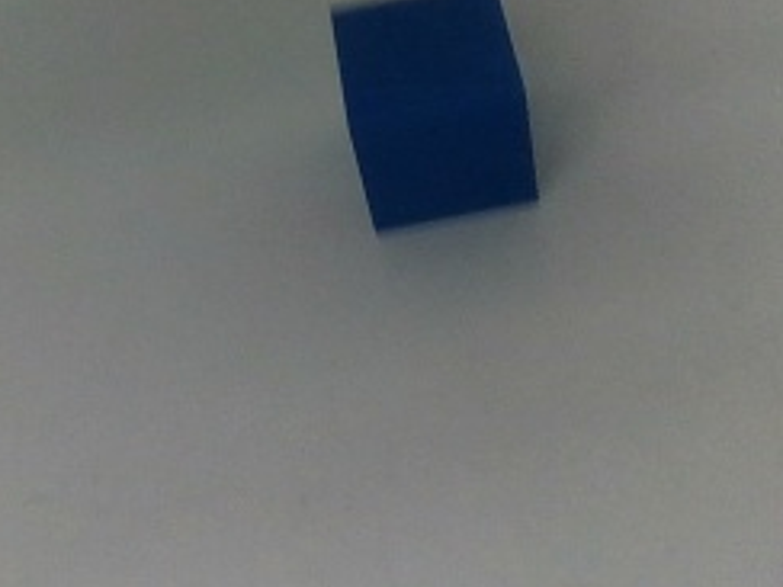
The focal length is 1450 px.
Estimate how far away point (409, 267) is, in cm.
41.4
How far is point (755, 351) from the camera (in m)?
0.373
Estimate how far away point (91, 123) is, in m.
0.481
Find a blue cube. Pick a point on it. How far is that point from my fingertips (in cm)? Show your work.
Where the fingertips would meet: at (347, 488), depth ≈ 11.9 cm
Blue cube: at (425, 46), depth ≈ 40.3 cm
Ahead = object depth − fingertip depth = 40.3 − 11.9 = 28.4 cm
Right of the fingertips ≈ 3.9 cm
Down from the fingertips ≈ -4.6 cm
Straight-line distance = √(ahead² + right² + down²) = √(28.4² + 3.9² + (-4.6)²) = 29.0 cm
